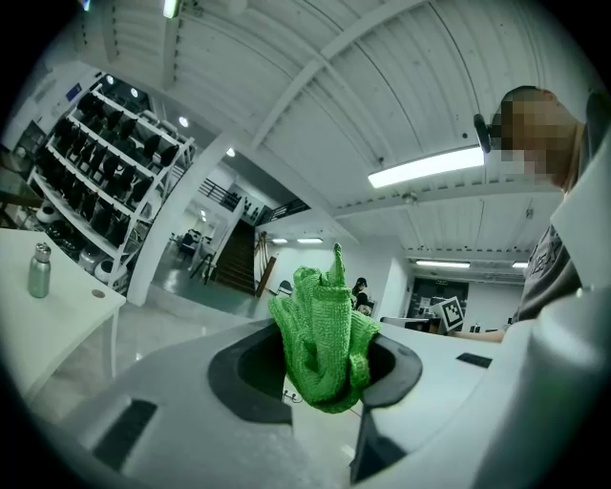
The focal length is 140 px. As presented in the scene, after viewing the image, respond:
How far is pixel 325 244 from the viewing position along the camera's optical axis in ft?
15.53

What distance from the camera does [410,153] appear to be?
137.8cm

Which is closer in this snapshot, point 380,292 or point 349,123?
point 349,123

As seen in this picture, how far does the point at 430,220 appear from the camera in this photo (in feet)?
7.29

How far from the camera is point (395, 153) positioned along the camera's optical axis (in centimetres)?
147.1

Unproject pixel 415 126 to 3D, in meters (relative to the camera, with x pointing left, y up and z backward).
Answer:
(-1.094, 1.229, -1.062)

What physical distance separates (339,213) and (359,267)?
4.733 ft

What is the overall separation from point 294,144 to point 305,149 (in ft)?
0.63

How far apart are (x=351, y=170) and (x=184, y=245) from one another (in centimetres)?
535.7

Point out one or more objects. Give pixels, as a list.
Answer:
- cloth (325,337)

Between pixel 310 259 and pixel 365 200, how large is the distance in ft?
9.34

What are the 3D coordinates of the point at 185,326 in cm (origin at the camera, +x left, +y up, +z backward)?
(165.5, -109.0, -140.2)

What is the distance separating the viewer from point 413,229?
2682mm

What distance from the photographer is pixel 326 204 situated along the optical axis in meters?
3.02

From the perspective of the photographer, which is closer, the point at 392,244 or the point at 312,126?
the point at 312,126

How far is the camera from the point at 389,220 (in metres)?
2.77

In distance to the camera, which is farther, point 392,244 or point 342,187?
point 392,244

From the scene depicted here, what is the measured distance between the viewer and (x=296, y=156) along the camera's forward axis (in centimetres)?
216.6
